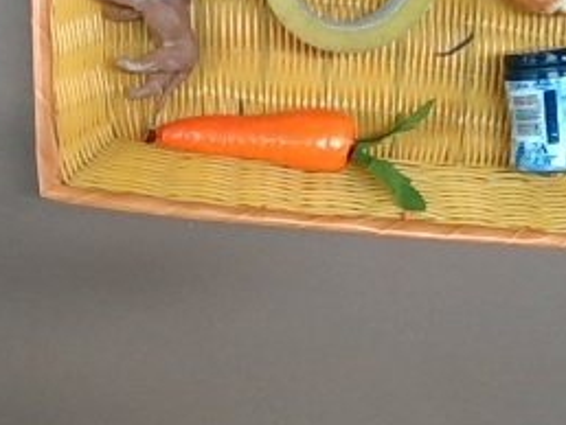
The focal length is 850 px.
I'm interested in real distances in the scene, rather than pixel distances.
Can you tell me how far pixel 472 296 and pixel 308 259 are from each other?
12.1 cm

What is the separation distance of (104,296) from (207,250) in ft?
0.274

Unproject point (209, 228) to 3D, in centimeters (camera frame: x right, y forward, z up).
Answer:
(-5.3, 60.4, -1.1)

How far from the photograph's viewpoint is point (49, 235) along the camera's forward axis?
0.603m

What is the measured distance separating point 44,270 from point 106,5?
19.6cm

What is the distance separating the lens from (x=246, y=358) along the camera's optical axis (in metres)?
0.627

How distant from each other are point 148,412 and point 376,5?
339 mm

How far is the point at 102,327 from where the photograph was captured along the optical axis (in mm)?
620

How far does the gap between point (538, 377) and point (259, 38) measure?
0.319 meters

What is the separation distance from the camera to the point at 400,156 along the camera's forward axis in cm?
59.2

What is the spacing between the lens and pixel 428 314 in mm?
621

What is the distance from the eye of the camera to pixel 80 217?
0.601m

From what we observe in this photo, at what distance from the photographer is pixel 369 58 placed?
1.901 ft

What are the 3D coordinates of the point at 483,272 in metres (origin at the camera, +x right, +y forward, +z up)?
(0.142, 0.614, -0.043)

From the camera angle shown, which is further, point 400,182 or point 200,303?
point 200,303

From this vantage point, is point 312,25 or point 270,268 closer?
point 312,25

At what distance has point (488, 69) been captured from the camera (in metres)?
0.582

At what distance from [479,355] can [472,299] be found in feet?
0.145

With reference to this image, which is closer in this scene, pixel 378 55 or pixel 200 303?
pixel 378 55

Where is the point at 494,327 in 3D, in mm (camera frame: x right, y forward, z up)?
(152, 624, -83)

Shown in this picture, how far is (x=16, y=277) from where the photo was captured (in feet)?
2.001
